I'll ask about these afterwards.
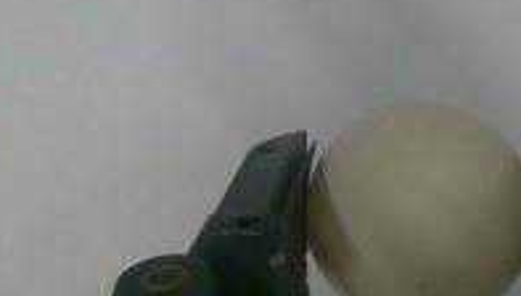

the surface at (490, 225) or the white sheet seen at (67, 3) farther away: The white sheet seen at (67, 3).
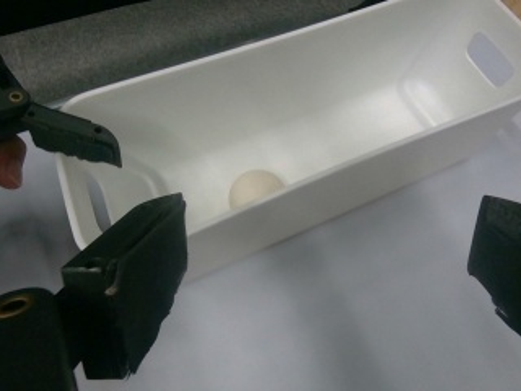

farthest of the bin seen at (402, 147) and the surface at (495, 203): The bin seen at (402, 147).
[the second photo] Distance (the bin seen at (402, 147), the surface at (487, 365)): 15.7 centimetres.
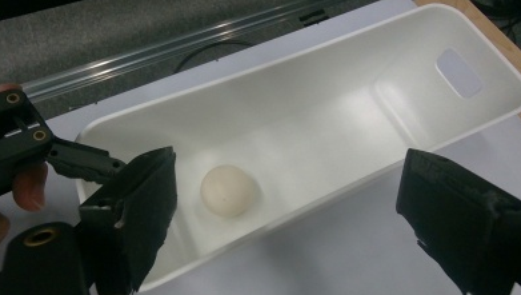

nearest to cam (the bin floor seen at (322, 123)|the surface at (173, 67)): The bin floor seen at (322, 123).
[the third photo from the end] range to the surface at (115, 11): 20.7 centimetres.
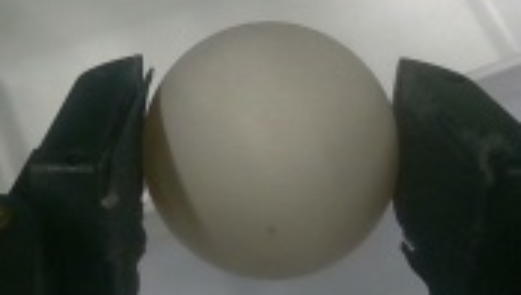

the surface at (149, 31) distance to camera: 27.6 centimetres.
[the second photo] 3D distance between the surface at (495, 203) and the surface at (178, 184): 23.2 centimetres.
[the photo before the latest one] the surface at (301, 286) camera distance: 22.4 centimetres.
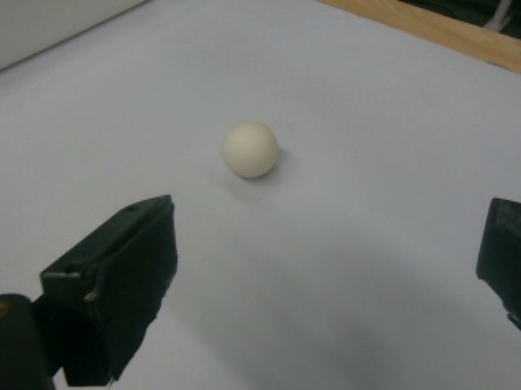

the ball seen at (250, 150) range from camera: 23.6 centimetres.
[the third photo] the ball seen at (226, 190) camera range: 24.7 centimetres.
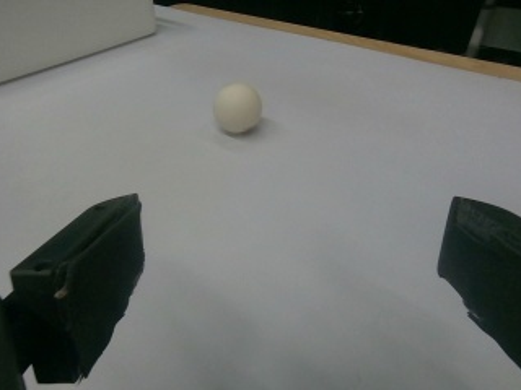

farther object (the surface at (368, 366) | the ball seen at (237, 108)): The ball seen at (237, 108).
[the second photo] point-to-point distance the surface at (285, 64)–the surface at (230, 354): 19.0 centimetres.
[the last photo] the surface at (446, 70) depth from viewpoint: 38.6 centimetres.
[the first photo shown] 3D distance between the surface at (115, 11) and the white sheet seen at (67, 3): 1.6 centimetres.
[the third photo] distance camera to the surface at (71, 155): 13.4 centimetres.
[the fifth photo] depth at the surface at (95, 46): 38.1 centimetres.
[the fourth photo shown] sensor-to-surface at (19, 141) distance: 25.7 centimetres.
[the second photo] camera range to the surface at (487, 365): 21.5 centimetres.
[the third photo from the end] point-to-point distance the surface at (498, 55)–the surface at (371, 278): 12.0 centimetres.
